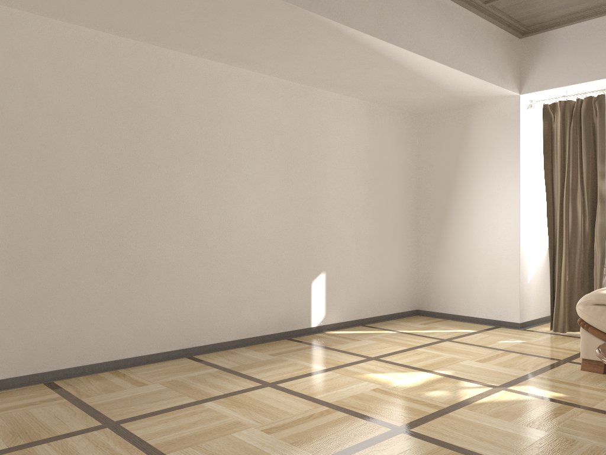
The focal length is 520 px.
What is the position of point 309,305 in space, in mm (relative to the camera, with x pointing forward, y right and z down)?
(4872, 63, 728)

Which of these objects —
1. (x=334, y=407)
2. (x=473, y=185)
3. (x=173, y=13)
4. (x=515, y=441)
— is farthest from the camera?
(x=473, y=185)

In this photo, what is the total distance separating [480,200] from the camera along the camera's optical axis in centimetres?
546

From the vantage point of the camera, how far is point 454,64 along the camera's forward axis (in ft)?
14.3

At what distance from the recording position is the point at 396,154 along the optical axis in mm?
5780

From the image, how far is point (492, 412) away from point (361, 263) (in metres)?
2.69

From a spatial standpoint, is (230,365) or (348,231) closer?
(230,365)

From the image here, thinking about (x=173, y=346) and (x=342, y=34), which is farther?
(x=173, y=346)

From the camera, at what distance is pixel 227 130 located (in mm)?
4256

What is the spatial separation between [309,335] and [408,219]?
1915 mm

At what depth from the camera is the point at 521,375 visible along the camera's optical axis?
349 centimetres

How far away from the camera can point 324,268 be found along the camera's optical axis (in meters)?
5.00

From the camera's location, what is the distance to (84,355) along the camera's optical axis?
3.48m

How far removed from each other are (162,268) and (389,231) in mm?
2702

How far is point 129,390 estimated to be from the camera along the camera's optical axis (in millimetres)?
3127

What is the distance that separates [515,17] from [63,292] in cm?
440

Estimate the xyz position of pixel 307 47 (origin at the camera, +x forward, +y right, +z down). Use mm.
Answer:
(3854, 33, -1319)

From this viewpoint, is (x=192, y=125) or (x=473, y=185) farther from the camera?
(x=473, y=185)

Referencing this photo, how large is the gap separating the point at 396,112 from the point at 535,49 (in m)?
1.48

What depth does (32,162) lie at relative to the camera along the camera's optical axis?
3264mm

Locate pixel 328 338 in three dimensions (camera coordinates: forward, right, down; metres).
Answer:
(4.67, 0.22, 0.99)

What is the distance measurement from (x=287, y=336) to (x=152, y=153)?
78.2 inches

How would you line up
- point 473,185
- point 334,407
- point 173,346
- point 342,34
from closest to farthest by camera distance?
point 334,407, point 342,34, point 173,346, point 473,185
